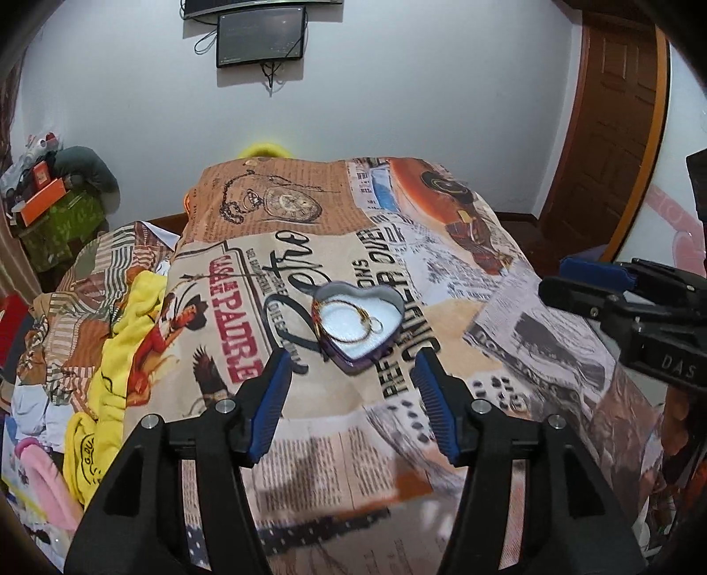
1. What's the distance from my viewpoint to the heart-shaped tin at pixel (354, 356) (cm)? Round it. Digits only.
25
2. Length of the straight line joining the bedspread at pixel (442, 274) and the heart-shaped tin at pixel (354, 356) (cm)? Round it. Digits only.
18
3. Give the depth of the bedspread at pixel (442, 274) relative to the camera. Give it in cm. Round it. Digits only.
36
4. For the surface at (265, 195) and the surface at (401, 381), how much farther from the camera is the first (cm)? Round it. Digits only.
31
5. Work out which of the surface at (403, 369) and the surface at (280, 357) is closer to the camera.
surface at (280, 357)
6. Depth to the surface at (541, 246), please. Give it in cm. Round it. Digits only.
169
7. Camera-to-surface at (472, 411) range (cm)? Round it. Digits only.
7
